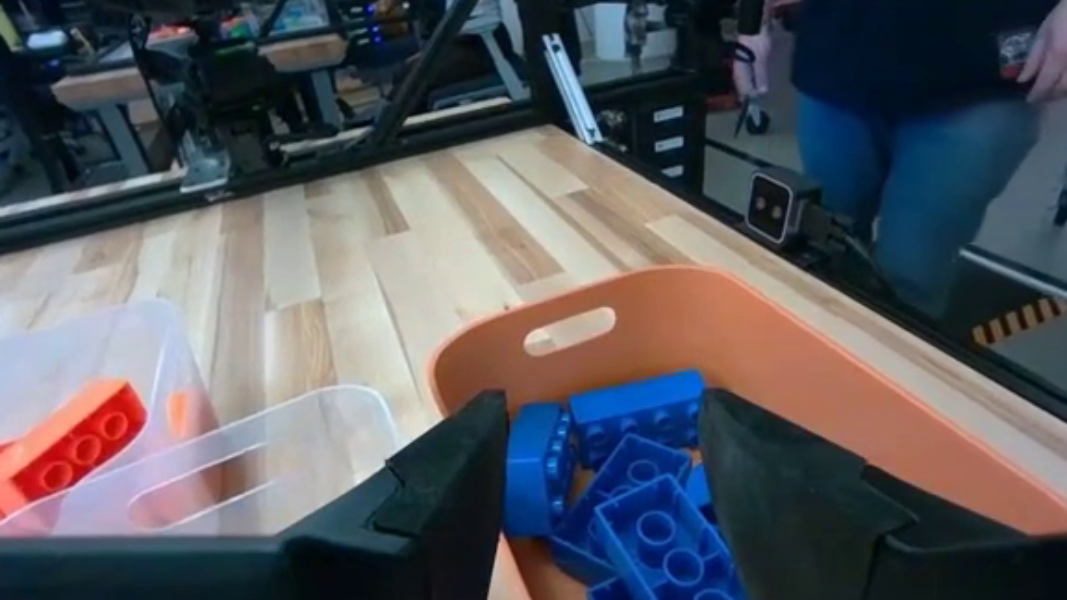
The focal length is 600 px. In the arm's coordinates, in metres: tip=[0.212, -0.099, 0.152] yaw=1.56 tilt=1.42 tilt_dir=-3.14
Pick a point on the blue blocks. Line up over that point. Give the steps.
Blue blocks: pixel (643, 513)
Spot straight below the gripper: below the image
Error right in the image: about 0.013 m
Error up in the image: about 0.067 m
Image right, in the arm's axes = (cos(yaw), sin(yaw)) = (cos(1.56), sin(1.56)) = (0.011, 1.000)
Image up, in the arm's axes = (-sin(yaw), cos(yaw)) = (-1.000, 0.011)
Move = error right * image right + error up * image up = 0.013 * (0.011, 1.000) + 0.067 * (-1.000, 0.011) = (-0.067, 0.014) m
New position = tip + move = (0.212, -0.099) + (-0.067, 0.014) = (0.145, -0.085) m
Distance to move = sqrt((-0.067)^2 + 0.014^2) = 0.068 m
Already lined up (within 0.02 m)? 0.068 >= 0.02, so no
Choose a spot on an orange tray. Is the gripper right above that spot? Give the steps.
Orange tray: pixel (691, 310)
Spot straight below the gripper: below the image
Error right in the image: about 0.051 m
Error up in the image: about 0.167 m
Image right, in the arm's axes = (cos(yaw), sin(yaw)) = (cos(1.56), sin(1.56)) = (0.011, 1.000)
Image up, in the arm's axes = (-sin(yaw), cos(yaw)) = (-1.000, 0.011)
Move = error right * image right + error up * image up = 0.051 * (0.011, 1.000) + 0.167 * (-1.000, 0.011) = (-0.166, 0.053) m
New position = tip + move = (0.212, -0.099) + (-0.166, 0.053) = (0.046, -0.046) m
Distance to move = sqrt((-0.166)^2 + 0.053^2) = 0.174 m
Lined up (within 0.02 m)? 0.174 >= 0.02, so no
